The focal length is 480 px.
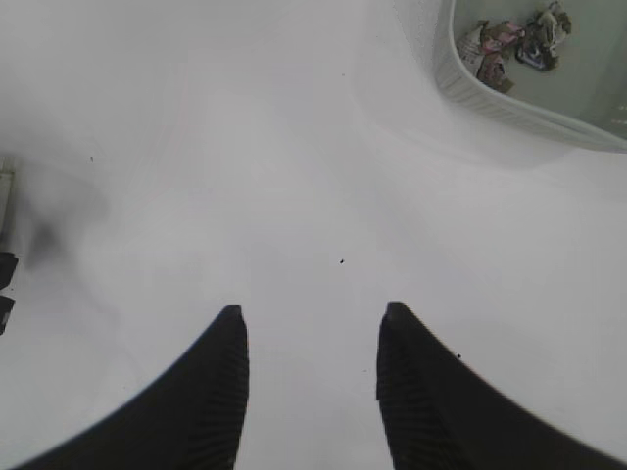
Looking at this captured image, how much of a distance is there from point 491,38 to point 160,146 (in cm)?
22.7

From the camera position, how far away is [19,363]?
34.3 cm

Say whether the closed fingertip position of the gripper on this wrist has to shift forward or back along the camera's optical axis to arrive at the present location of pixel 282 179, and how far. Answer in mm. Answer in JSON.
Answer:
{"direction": "forward", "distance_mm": 210}

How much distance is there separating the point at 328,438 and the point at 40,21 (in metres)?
0.349

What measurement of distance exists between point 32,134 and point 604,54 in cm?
38.7

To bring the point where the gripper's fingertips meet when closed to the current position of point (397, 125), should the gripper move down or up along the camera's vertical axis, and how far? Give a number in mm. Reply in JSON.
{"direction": "up", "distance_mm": 87}

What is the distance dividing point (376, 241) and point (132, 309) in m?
0.177

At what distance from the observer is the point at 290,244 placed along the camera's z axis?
0.333m

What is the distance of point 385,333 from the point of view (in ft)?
0.353

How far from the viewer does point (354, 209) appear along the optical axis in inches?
13.03

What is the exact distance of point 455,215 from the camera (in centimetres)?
33.0

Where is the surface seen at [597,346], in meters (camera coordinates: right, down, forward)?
(0.193, 0.089, 0.333)

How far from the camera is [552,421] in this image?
0.337 m

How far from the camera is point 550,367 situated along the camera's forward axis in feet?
1.097

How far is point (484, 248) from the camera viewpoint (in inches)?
13.01

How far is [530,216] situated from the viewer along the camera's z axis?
328 mm

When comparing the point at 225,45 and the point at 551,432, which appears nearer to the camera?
the point at 551,432

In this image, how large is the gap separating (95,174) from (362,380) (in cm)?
23.4

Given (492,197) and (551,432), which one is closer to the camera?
(551,432)

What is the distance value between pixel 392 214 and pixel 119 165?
0.191m

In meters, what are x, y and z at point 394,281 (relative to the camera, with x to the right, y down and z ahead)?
(0.054, 0.045, 0.333)

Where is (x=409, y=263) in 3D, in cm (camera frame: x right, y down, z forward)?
(6.4, 3.2, 33.2)

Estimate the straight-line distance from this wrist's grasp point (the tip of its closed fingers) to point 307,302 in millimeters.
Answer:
217

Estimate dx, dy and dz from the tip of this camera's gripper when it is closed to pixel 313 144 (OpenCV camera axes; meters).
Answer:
(0.000, -0.075, 0.208)

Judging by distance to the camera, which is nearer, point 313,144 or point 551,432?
point 551,432
